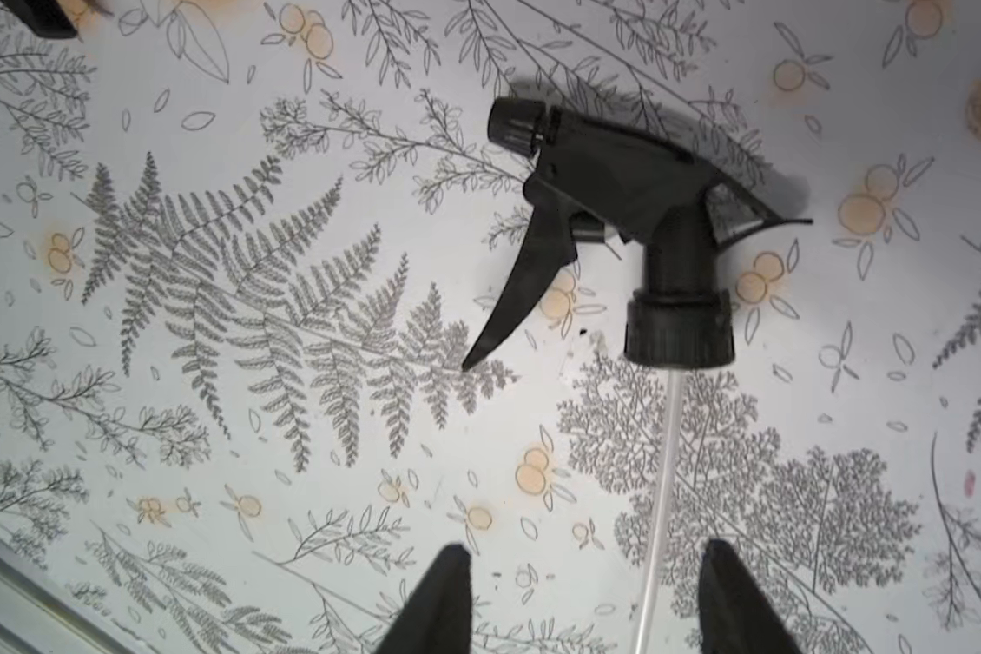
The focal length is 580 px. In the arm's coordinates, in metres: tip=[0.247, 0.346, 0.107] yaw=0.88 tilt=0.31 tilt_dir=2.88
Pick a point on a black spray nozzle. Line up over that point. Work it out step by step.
Black spray nozzle: at (613, 175)
Going straight down, the gripper lands at: (621, 358)
Gap right in the picture ≈ -0.002 m
Gap up in the picture ≈ 0.056 m
Picture right, in the arm's axes = (cos(yaw), sin(yaw)) = (cos(0.88), sin(0.88)) = (0.637, 0.771)
Picture up, in the arm's axes = (-sin(yaw), cos(yaw)) = (-0.771, 0.637)
Move = gap right × picture right + gap up × picture up = -0.002 × (0.637, 0.771) + 0.056 × (-0.771, 0.637) = (-0.044, 0.034) m
Target = tip + move = (0.247, 0.346) + (-0.044, 0.034) = (0.203, 0.380) m
Distance to move = √((-0.044)² + 0.034²) = 0.056 m
Lined up already (within 0.02 m)? 0.056 ≥ 0.02, so no
